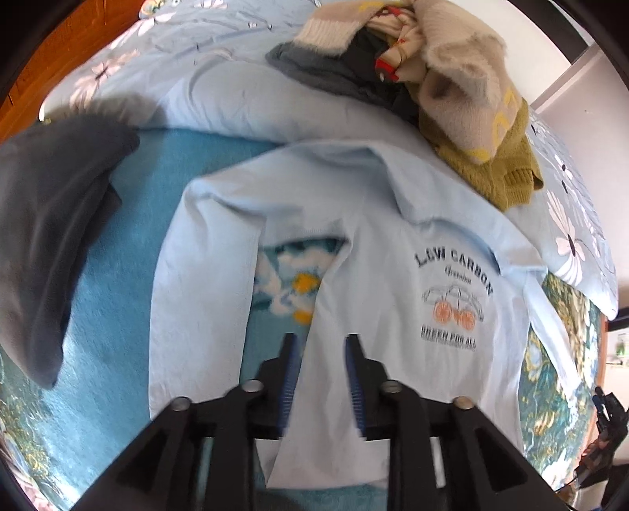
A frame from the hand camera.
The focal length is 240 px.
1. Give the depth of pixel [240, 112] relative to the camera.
22.7 centimetres
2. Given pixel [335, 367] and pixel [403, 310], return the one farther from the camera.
Pixel [403, 310]
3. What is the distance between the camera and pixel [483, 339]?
26.5 centimetres
